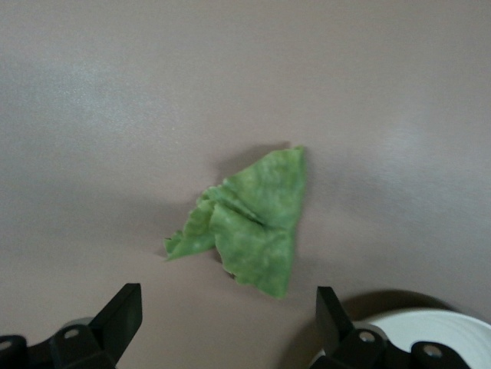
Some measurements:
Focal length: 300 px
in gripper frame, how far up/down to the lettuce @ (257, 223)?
30 mm up

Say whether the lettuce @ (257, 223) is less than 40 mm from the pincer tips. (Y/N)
N

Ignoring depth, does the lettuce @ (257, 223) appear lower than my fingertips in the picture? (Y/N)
N

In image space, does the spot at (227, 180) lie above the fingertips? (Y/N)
Y

